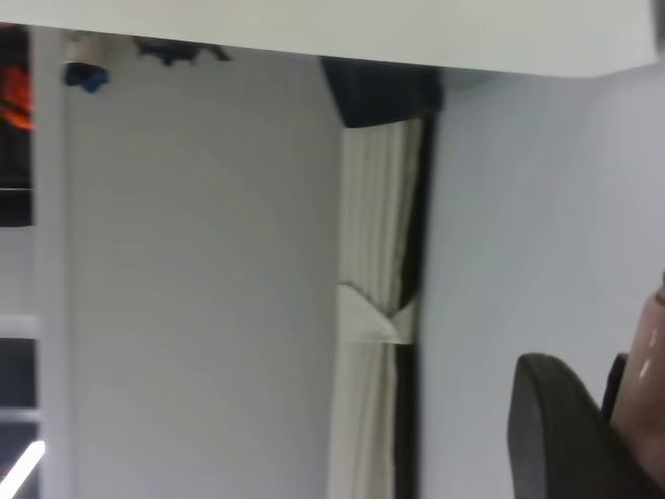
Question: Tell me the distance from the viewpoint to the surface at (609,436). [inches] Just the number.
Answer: 3.7

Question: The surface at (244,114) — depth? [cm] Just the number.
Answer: 127.4

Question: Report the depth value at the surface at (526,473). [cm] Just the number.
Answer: 11.8

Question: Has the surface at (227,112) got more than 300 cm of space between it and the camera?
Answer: No

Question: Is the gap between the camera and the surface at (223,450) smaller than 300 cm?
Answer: Yes

